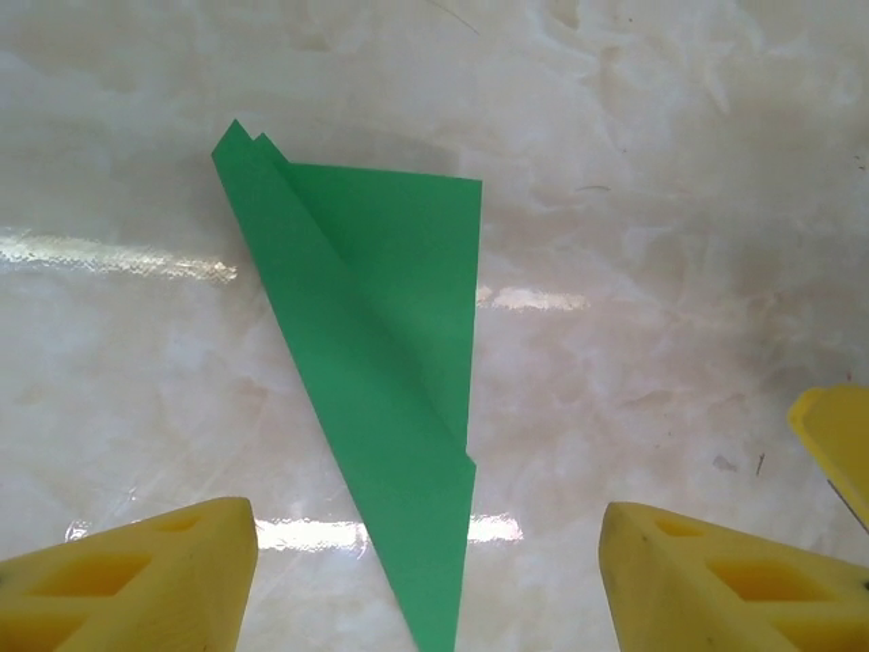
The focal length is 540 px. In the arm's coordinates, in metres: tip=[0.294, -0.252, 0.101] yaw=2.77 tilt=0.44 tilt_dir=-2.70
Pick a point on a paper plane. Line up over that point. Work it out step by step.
Paper plane: pixel (380, 381)
Spot straight below the gripper: (348, 401)
Offset right in the picture ≈ 0.010 m
Offset up in the picture ≈ 0.007 m
Picture right, in the arm's axes = (cos(yaw), sin(yaw)) = (cos(2.77), sin(2.77)) = (-0.932, 0.363)
Picture up, in the arm's axes = (-sin(yaw), cos(yaw)) = (-0.363, -0.932)
Move = offset right · picture right + offset up · picture up = 0.010 · (-0.932, 0.363) + 0.007 · (-0.363, -0.932) = (-0.012, -0.003) m
New position = tip + move = (0.294, -0.252) + (-0.012, -0.003) = (0.282, -0.255) m
Distance to move = √((-0.012)² + (-0.003)²) = 0.012 m
Lined up already (within 0.02 m)? 0.012 < 0.02, so yes
